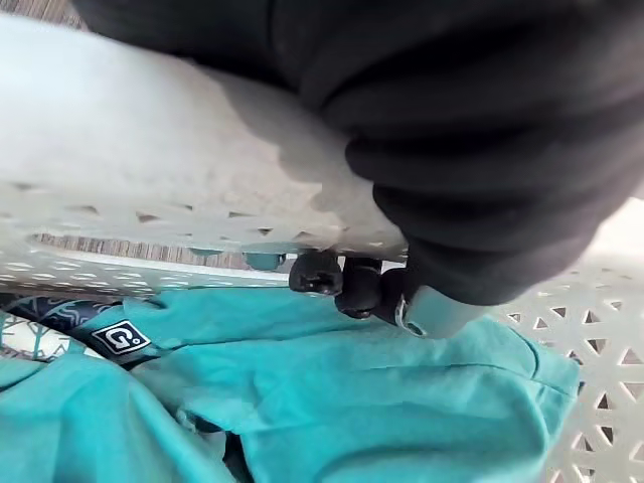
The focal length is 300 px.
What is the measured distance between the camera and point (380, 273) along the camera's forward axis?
128 millimetres

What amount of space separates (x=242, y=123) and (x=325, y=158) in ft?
0.065

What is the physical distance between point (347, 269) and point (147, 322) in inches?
5.71

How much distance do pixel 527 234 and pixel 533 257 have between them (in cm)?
1.0

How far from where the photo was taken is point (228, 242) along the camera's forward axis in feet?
0.329

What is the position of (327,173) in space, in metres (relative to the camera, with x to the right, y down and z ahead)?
(0.000, -0.019, 0.074)

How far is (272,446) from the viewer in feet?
0.534

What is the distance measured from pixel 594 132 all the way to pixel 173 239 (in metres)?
0.104

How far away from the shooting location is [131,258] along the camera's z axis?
0.481ft

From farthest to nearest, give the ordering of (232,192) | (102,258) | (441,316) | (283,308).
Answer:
(283,308) > (102,258) > (441,316) > (232,192)

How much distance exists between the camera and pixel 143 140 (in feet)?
0.202

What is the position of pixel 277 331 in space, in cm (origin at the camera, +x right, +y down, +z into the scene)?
(-3.0, 4.6, 17.7)

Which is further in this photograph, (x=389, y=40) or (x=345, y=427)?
(x=345, y=427)

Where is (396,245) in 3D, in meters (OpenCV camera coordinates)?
(0.024, -0.003, 0.106)

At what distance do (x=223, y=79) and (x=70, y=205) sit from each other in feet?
0.161

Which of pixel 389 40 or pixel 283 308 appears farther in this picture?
pixel 283 308

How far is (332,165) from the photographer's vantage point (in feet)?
0.240

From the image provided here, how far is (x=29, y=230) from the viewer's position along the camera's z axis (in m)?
0.091

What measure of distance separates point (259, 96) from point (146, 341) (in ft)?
0.616

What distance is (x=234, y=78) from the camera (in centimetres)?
6.1

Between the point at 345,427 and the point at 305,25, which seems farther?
the point at 345,427

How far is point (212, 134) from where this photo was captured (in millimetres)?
64

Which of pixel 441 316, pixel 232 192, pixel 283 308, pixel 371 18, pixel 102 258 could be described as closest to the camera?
pixel 371 18
